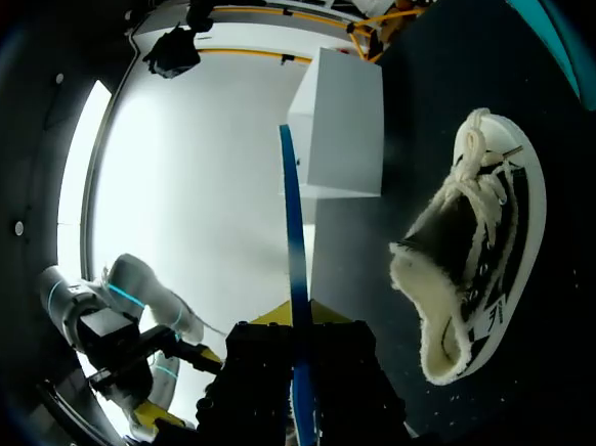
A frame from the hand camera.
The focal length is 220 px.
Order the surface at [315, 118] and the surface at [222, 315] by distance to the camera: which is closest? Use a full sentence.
Of the surface at [315, 118] and the surface at [222, 315], nearest the camera position is the surface at [315, 118].

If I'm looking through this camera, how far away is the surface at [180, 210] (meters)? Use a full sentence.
The distance between the camera and the surface at [180, 210] comes out to 1.48 meters.

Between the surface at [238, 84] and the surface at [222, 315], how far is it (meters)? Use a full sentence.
The 3D distance between the surface at [222, 315] and the surface at [238, 84] comes to 1.95 meters.

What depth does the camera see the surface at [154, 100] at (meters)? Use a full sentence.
Along the camera's viewing axis, the surface at [154, 100] is 1.40 meters out.

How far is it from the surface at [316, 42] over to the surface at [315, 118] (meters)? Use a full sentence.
Between the surface at [316, 42] and the surface at [315, 118], the distance is 2.00 meters.

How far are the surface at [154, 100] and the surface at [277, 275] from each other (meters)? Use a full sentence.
The surface at [154, 100] and the surface at [277, 275] are 1.91 meters apart.

